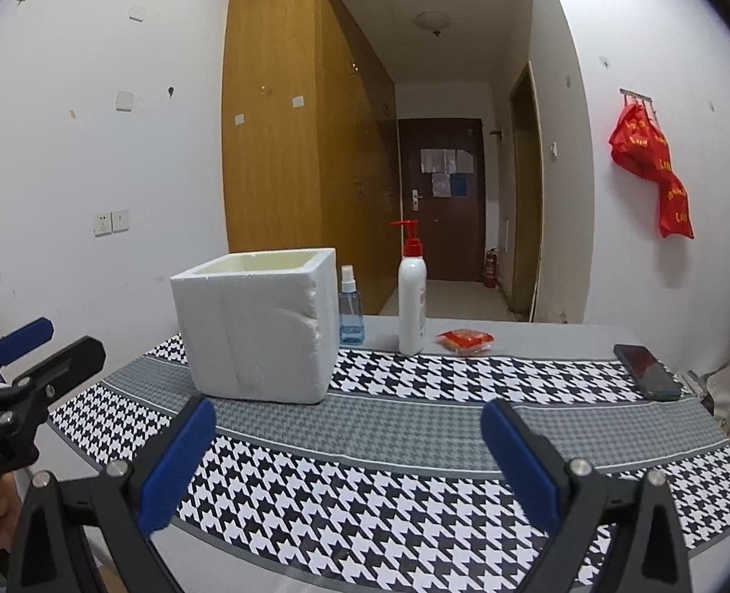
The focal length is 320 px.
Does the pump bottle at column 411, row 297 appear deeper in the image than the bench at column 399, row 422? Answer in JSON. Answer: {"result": true}
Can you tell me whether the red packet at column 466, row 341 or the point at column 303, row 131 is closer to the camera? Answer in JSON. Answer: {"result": "red packet at column 466, row 341"}
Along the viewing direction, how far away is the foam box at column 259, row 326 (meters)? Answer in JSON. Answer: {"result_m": 0.333}
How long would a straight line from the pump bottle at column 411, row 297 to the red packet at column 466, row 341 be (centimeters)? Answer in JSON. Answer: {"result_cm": 11.3}
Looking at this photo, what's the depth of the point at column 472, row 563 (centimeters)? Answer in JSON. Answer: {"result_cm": 15.4}
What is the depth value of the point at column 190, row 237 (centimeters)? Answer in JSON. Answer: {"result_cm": 138.9}
